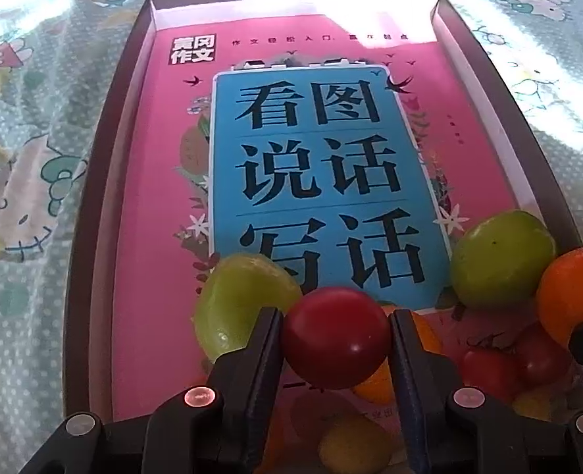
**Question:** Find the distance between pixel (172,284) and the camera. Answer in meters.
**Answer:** Estimated at 0.177 meters.

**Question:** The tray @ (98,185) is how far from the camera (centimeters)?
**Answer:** I'd estimate 18.1 centimeters.

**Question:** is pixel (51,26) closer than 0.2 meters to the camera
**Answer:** no

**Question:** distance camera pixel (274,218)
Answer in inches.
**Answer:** Roughly 7.6 inches.

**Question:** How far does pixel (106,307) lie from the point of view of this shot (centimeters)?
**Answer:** Depth: 17.0 centimeters.

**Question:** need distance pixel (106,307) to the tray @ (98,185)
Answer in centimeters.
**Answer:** They're about 5.8 centimeters apart.

